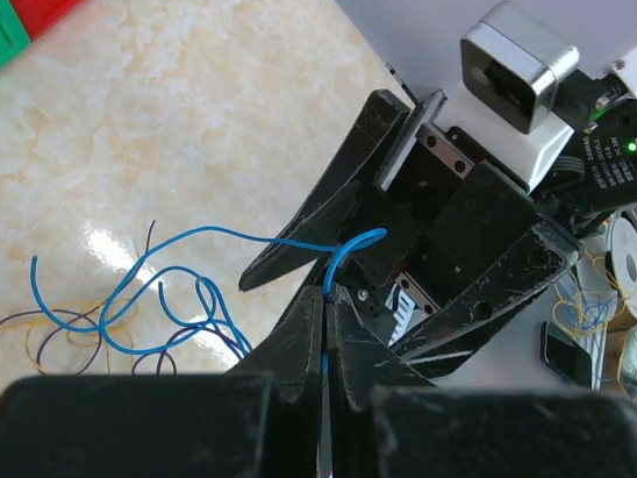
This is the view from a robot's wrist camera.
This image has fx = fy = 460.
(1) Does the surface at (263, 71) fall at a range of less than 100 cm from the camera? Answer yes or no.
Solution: yes
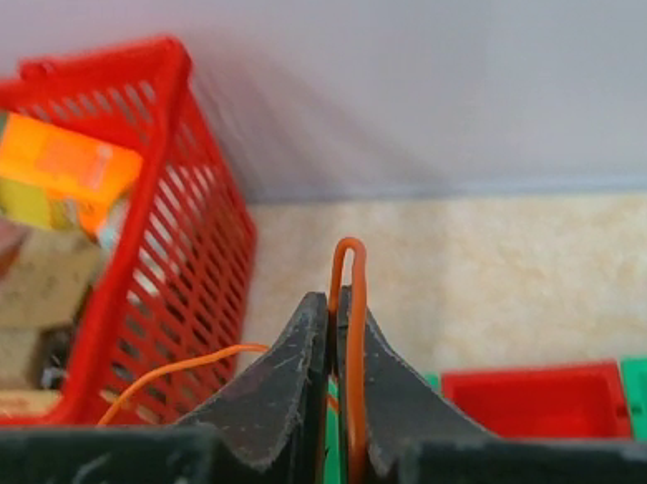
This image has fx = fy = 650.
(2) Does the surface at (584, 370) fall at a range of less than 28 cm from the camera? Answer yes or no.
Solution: no
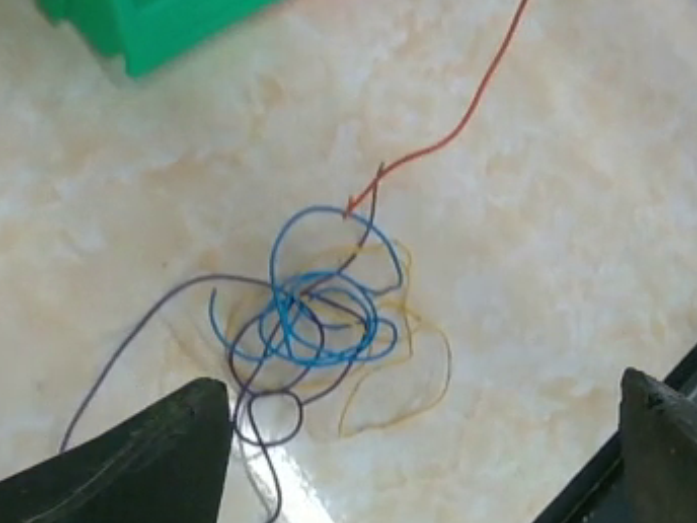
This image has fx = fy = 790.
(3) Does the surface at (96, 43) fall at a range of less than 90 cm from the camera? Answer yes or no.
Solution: yes
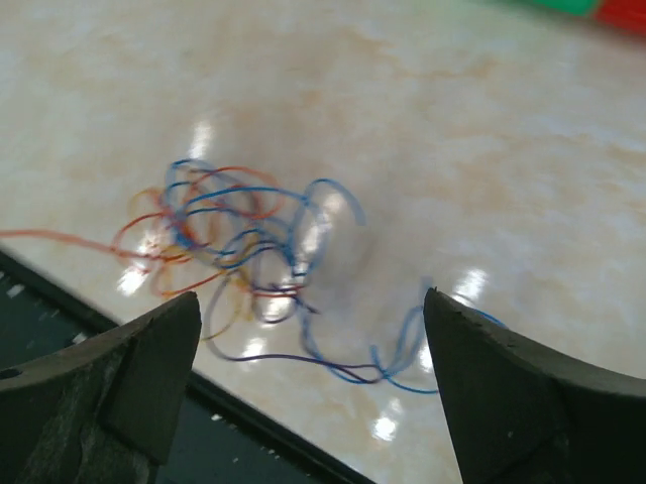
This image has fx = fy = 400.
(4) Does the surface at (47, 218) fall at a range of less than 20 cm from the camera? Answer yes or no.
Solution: no
